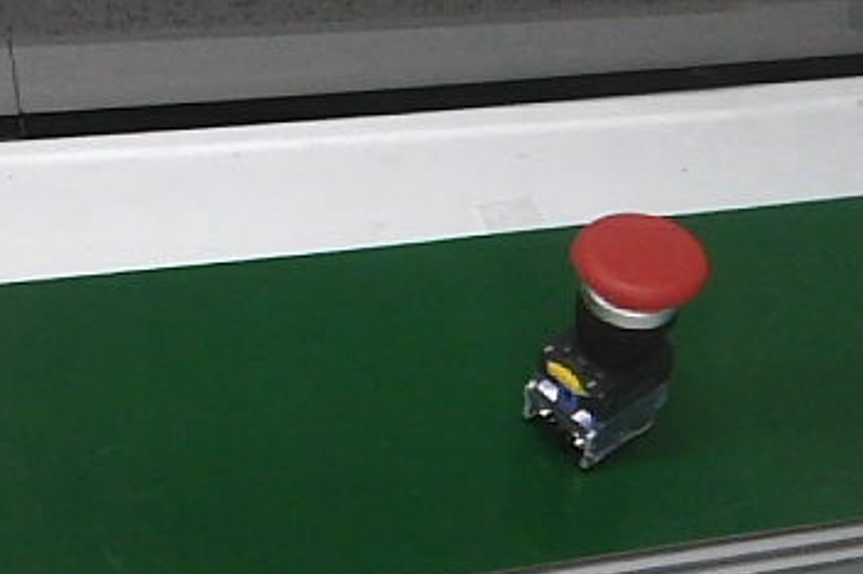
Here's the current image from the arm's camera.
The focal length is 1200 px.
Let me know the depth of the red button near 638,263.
14 inches
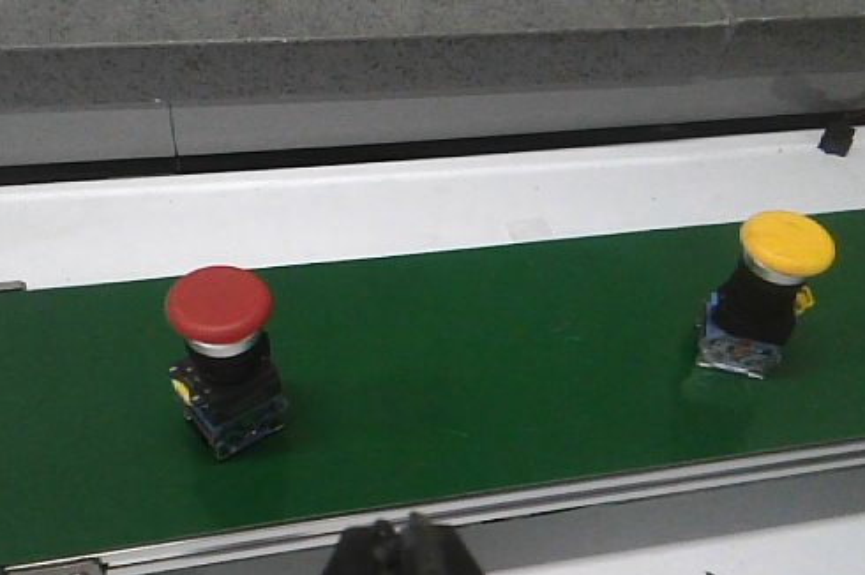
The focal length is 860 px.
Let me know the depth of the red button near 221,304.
12 inches
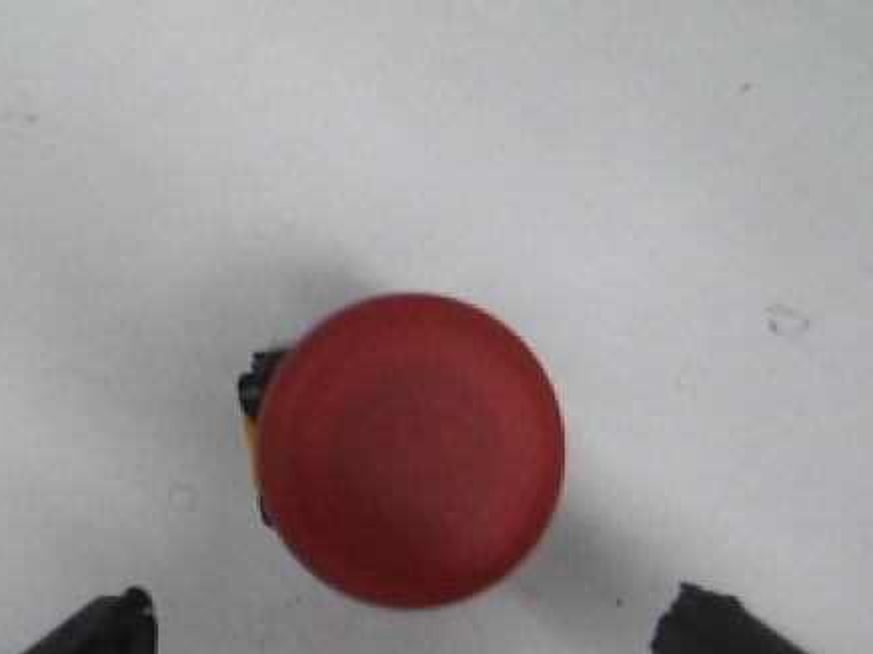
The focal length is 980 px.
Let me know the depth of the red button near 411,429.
5 inches
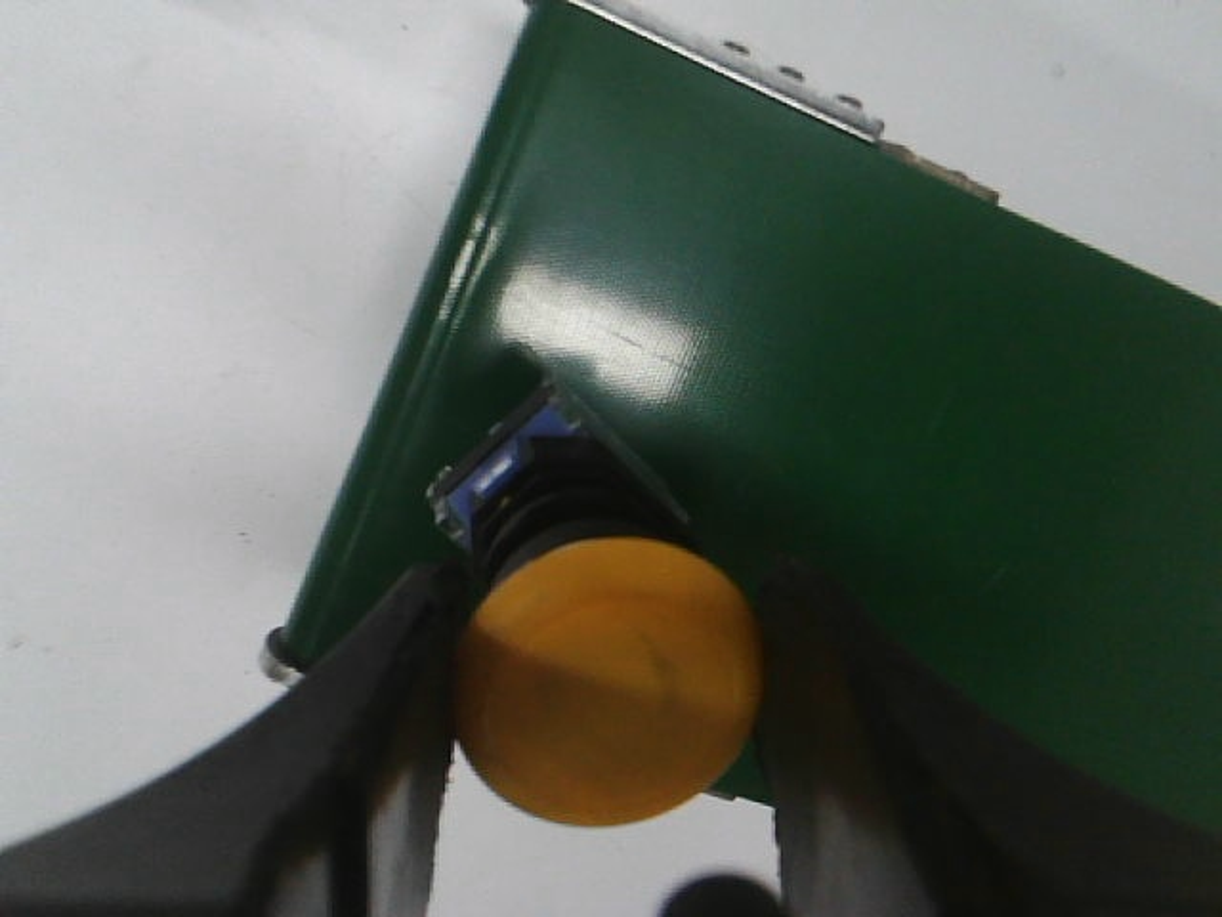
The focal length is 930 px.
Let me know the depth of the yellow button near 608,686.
4 inches
